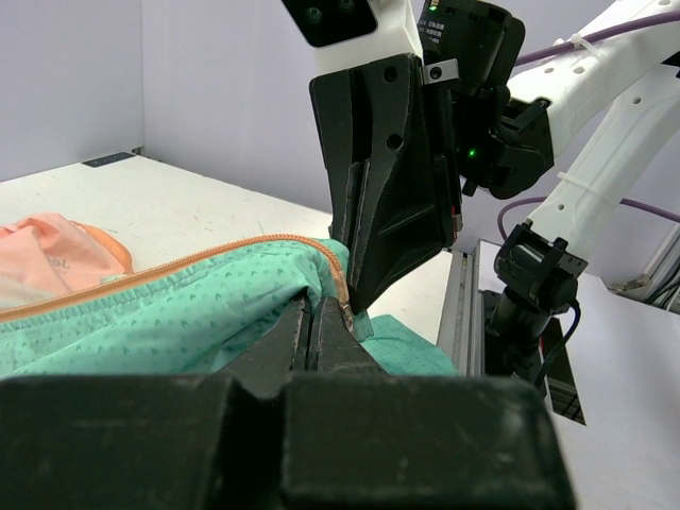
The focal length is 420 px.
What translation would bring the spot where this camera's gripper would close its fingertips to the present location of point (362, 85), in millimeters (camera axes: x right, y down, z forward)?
(21, -103, 56)

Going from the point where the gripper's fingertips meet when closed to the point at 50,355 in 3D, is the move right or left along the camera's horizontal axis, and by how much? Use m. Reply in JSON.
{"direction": "left", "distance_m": 0.099}

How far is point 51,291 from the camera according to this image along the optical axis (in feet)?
1.258

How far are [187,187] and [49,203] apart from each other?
0.222 meters

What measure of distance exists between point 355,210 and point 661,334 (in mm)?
681

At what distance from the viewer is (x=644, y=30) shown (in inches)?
12.98

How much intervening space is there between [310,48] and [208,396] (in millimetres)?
800

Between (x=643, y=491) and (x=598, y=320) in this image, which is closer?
(x=643, y=491)

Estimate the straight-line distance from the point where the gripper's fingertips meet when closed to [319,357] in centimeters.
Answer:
6.0

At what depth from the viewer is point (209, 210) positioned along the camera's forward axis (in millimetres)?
702

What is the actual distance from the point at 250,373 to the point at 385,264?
0.125 meters

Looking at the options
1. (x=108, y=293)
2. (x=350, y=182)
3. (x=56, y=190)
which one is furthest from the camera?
(x=56, y=190)

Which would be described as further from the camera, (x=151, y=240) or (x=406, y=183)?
(x=151, y=240)

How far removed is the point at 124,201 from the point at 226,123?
27.8cm

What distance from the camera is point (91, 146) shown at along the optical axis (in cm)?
79.3

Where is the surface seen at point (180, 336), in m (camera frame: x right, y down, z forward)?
(-0.051, 0.026, 0.141)

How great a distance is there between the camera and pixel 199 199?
0.732m

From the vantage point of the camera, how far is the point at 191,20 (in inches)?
30.73

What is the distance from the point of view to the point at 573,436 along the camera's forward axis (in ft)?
1.395

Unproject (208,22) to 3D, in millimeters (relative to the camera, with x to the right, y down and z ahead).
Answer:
(-231, -442, 773)

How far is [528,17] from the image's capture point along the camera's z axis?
61.5cm

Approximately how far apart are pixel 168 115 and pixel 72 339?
0.835 metres

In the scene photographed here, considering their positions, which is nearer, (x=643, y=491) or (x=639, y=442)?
(x=643, y=491)

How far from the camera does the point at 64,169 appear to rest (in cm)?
73.3

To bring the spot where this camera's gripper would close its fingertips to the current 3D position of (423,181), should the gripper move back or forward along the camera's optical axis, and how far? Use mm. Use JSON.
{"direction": "forward", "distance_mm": 63}

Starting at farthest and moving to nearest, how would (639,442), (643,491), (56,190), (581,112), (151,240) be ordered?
(56,190), (151,240), (639,442), (643,491), (581,112)

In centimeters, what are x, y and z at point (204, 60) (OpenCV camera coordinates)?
(-24.8, -38.7, 80.5)
